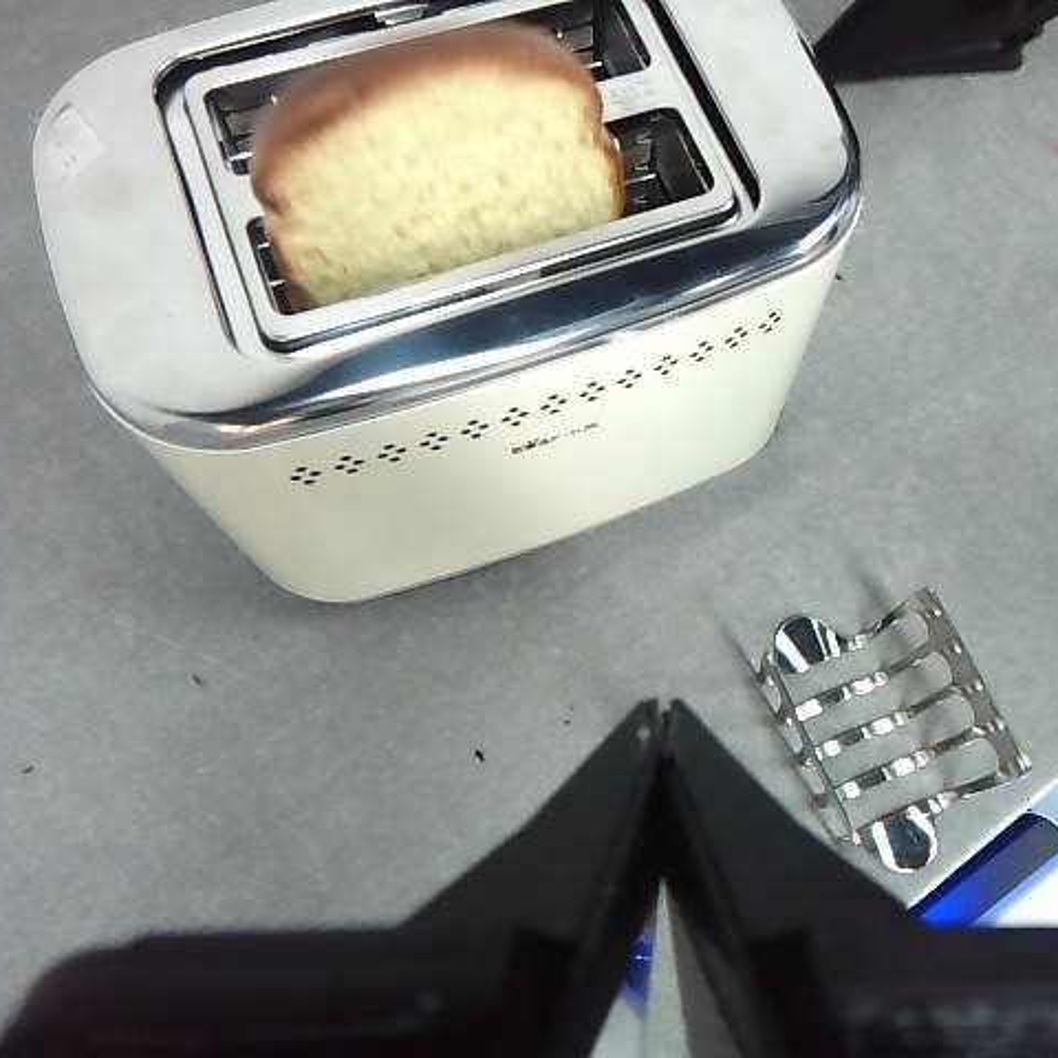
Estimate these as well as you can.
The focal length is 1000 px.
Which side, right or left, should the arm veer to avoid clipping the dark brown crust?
Right
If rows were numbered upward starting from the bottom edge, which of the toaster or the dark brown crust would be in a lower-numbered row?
The toaster
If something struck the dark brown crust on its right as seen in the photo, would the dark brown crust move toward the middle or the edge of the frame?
The edge
